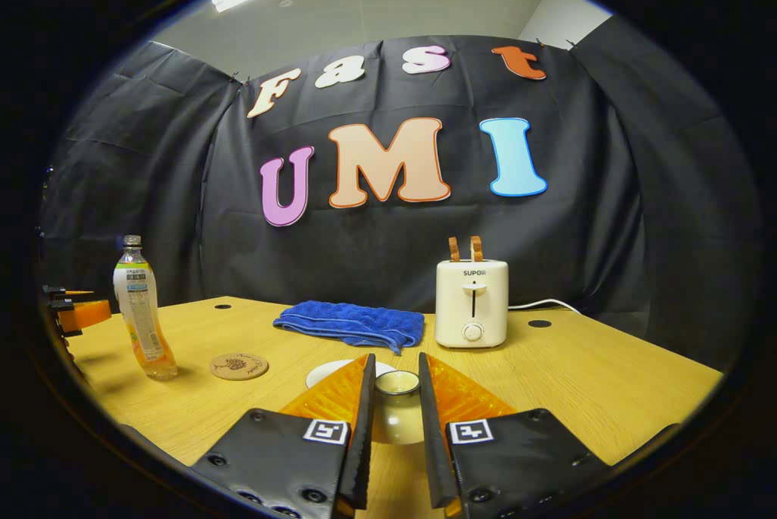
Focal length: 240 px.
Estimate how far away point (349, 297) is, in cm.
79.7
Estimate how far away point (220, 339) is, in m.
0.374
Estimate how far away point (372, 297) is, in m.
0.778
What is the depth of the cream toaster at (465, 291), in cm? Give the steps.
Physical size ≈ 12.7 cm
Opposite edges: (435, 291), (508, 293)
Size in pixels = √((508 − 435)² + (293 − 291)²) = 73 px
Depth = focal length × physical size / size in pixels = 240 × 12.7 / 73 = 41.8 cm
